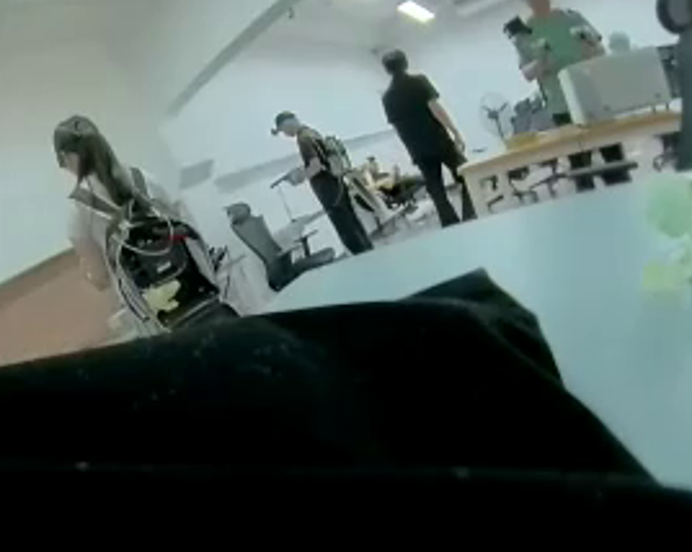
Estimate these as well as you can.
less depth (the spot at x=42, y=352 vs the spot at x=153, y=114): The spot at x=42, y=352.
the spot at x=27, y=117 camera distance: 2.36 m.
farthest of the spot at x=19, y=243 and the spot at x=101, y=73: The spot at x=101, y=73.
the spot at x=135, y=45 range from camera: 2.90 m.
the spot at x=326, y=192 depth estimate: 3.75 m.
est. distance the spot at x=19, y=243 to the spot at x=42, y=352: 0.77 m.
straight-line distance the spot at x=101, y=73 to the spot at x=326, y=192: 2.22 m.
